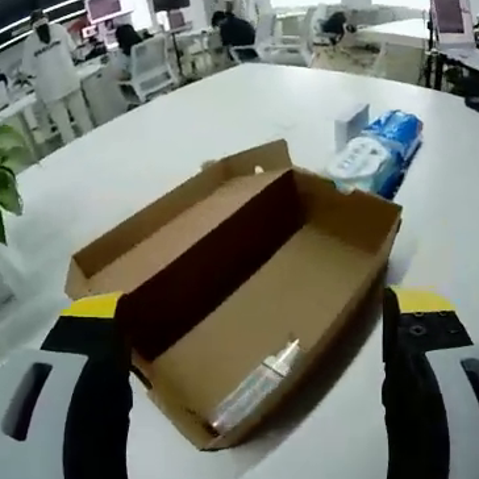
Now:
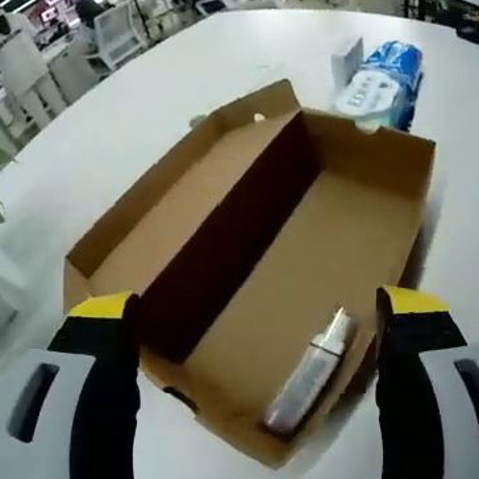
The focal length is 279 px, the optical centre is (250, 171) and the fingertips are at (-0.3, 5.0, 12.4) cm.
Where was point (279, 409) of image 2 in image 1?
[226, 412]
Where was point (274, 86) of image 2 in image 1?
[272, 144]
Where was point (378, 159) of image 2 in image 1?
[350, 217]
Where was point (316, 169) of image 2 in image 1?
[301, 221]
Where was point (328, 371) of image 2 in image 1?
[270, 388]
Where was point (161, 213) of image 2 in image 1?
[161, 237]
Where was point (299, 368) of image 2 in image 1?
[247, 381]
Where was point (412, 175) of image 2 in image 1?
[376, 233]
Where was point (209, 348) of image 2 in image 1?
[176, 353]
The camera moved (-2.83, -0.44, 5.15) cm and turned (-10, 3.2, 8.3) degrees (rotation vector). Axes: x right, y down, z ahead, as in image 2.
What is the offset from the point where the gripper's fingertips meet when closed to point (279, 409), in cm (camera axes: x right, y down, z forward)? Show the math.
In image 1: (226, 412)
Lens distortion: significant, but it mostly cancels in the depth
Without the rotation = (226, 412) rotated by (10, -3.2, -8.3) degrees = (242, 340)
Disparity in y = 340 - 409 = -69 px
Pixels from centre = 340 - 171 = 169 px
Depth = (focal length * move down - pixels from centre * move ahead) / disparity = (279 * (-0.44) - 169 * 5.15) / (-69) = (-122.76 - 870.35) / (-69) = -993.11 / (-69) = 14.4 cm
Right of the camera ~ 2.1 cm
Down from the camera ~ 17.1 cm
From the fingertips = (right, down, depth) - fingertips = (2.1, 17.1, 14.4) - (-0.3, 5.0, 12.4) = (2.4, 12.1, 2.0) cm
Would closing now pinch that exact spot? no
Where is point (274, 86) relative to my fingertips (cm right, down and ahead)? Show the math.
In image 1: (272, 144)
Lens distortion: small
Without the rotation = (272, 144) rotated by (10, -3.2, -8.3) degrees = (249, 92)
Disparity in x = 249 - 274 = -25 px
Pixels from centre = 249 - 250 = -1 px
Depth = (focal length * move right - pixels from centre * move ahead) / disparity = (279 * (-2.83) - (-1) * 5.15) / (-25) = (-789.57 - (-5.15)) / (-25) = -784.42 / (-25) = 31.4 cm
Right of the camera ~ 2.7 cm
Down from the camera ~ -10.0 cm
From the fingertips = (right, down, depth) - fingertips = (2.7, -10.0, 31.4) - (-0.3, 5.0, 12.4) = (3.0, -15.0, 19.0) cm
Would closing now pinch that exact spot? no
